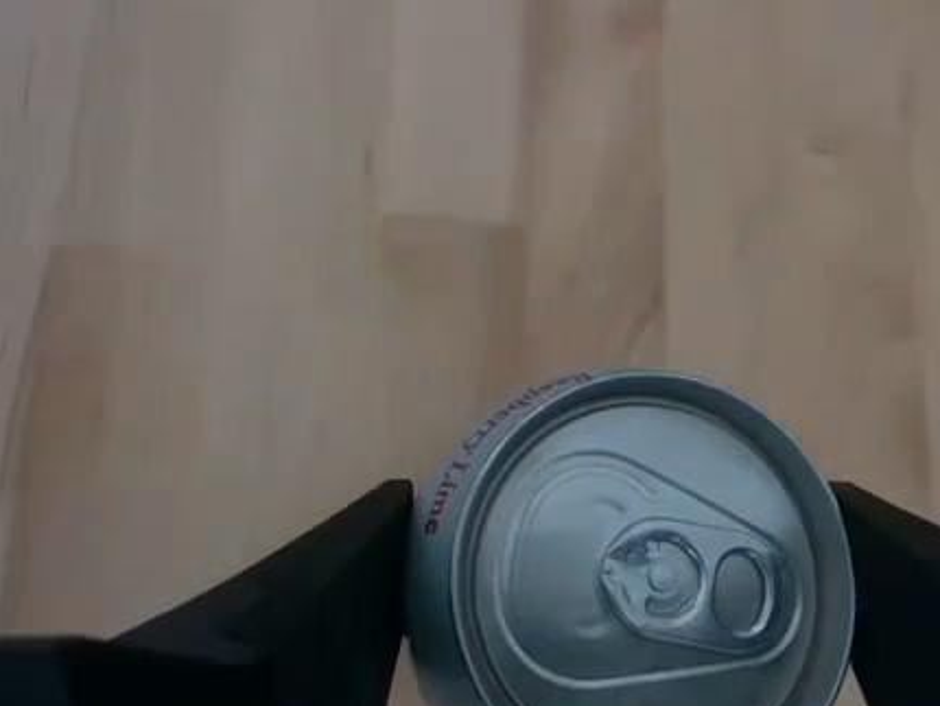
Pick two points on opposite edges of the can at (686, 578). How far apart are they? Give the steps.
True size ≈ 5.8 cm
Endpoints: (409, 578), (851, 578)
Apparent size = 851 - 409 = 442 px
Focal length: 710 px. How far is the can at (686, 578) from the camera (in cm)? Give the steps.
Distance = focal length * true size / apparent size = 710 * 5.8 / 442 = 9.3 cm
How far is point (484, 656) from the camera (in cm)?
8.7
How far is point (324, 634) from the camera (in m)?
0.07
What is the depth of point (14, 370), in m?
0.20
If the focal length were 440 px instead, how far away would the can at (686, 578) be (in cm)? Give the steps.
Distance = focal length * true size / apparent size = 440 * 5.8 / 442 = 5.8 cm
